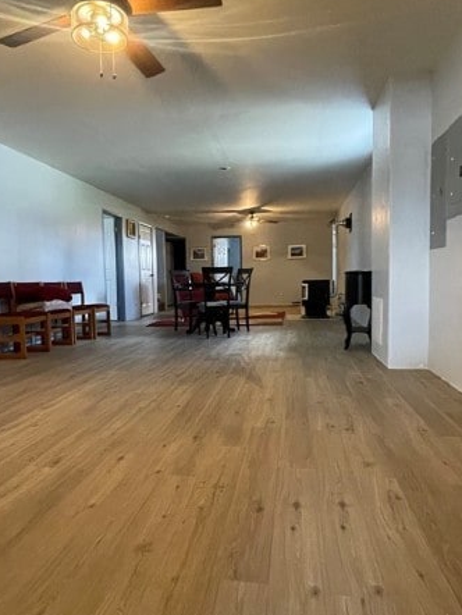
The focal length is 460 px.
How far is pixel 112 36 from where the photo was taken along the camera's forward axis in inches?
94.5

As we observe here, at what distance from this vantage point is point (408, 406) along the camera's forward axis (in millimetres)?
2916

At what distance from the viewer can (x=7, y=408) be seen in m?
3.01

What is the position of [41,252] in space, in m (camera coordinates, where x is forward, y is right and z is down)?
(6.36, -2.73, -0.78)

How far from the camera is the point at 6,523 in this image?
1544mm

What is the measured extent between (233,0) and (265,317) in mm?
7185

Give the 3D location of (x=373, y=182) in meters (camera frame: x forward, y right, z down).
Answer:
(5.05, 1.52, -1.34)

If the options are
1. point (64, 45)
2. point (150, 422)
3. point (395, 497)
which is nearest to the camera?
point (395, 497)

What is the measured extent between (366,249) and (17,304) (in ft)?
16.4

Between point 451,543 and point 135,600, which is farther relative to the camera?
point 451,543

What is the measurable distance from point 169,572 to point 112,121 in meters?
4.60

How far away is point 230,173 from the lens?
7.30m

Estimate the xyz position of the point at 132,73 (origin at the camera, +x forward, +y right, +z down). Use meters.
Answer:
(3.65, -0.80, -1.88)

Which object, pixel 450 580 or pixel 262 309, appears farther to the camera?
pixel 262 309

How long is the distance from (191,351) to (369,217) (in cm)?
336

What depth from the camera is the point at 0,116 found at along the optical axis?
4.52 m

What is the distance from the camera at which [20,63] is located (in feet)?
11.2

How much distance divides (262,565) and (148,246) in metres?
10.3

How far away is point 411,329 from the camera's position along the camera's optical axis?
405 centimetres

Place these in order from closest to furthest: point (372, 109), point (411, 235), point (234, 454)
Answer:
point (234, 454) → point (411, 235) → point (372, 109)

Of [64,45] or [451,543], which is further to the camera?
[64,45]

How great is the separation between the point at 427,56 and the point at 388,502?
3.37 meters

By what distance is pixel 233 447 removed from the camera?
227 centimetres
